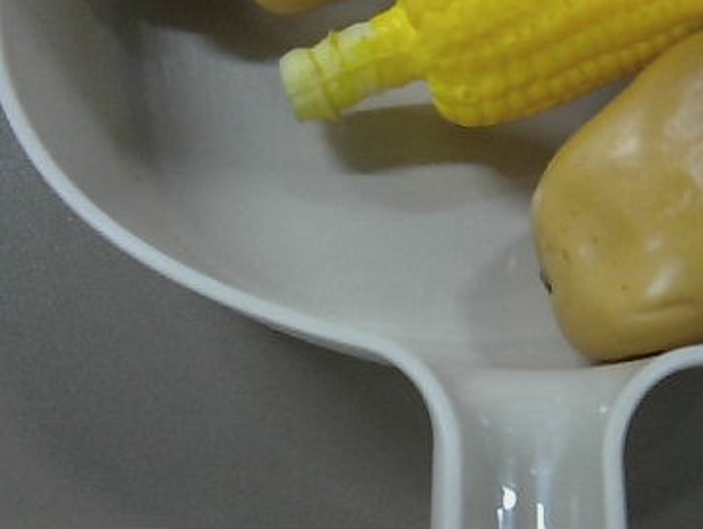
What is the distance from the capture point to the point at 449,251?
21.6 centimetres

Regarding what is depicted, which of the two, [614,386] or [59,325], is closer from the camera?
[614,386]

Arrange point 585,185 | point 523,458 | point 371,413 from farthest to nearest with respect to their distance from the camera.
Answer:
point 371,413 → point 585,185 → point 523,458

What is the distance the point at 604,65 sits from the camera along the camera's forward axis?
198 mm

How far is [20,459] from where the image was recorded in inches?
8.26

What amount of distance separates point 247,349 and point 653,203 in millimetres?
98

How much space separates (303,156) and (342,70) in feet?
0.089

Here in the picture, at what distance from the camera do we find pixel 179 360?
0.215m

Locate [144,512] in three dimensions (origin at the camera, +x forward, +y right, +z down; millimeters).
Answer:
(205, -46, 56)

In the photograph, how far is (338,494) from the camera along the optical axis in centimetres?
20.4

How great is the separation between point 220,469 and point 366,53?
0.324ft

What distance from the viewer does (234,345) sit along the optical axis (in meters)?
0.215

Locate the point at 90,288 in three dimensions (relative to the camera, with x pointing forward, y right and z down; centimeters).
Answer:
(22.1, -6.1, 0.6)

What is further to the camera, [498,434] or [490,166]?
[490,166]

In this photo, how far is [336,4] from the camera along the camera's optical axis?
0.768ft

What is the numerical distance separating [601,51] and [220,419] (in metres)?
0.119

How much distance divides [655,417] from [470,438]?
8.2 cm

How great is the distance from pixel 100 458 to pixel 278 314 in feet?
0.248

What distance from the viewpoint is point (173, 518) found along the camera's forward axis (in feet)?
0.670

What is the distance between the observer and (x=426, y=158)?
22.3 centimetres

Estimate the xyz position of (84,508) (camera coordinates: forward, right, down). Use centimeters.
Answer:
(20.6, -5.9, 5.5)

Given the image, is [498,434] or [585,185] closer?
[498,434]

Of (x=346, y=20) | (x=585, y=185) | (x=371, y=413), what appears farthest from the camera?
(x=346, y=20)
